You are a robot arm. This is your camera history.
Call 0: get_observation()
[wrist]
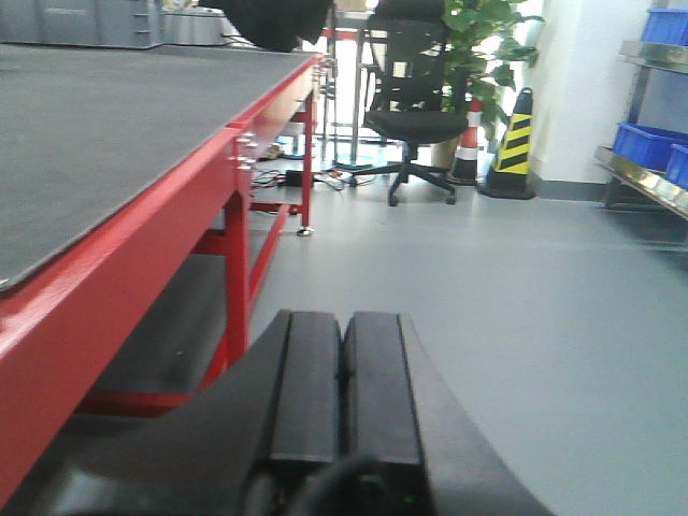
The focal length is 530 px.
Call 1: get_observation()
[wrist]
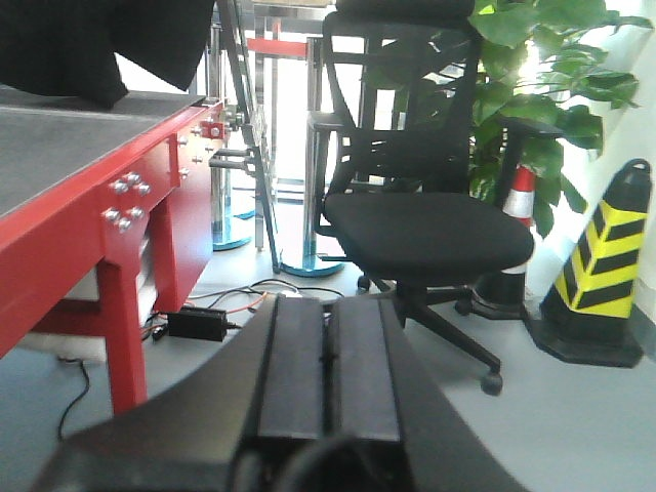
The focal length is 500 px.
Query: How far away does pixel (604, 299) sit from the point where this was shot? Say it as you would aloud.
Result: One hundred fifty-five centimetres
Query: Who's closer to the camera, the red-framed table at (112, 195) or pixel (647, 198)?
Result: The red-framed table at (112, 195)
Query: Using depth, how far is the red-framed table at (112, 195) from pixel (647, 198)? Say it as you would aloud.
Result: One hundred forty-five centimetres
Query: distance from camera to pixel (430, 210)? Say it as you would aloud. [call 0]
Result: Two hundred eighty-seven centimetres
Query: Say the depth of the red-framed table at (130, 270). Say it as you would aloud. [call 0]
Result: Forty-three centimetres
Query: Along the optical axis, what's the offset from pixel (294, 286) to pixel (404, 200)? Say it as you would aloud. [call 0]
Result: Ninety-six centimetres
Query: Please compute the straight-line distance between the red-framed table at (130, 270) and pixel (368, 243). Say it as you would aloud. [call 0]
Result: Two hundred four centimetres
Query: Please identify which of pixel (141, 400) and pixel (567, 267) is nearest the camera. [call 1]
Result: Pixel (141, 400)
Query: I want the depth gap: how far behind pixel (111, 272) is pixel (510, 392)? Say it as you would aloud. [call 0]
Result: One hundred ten centimetres
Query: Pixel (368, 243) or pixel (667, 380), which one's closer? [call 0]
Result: Pixel (667, 380)
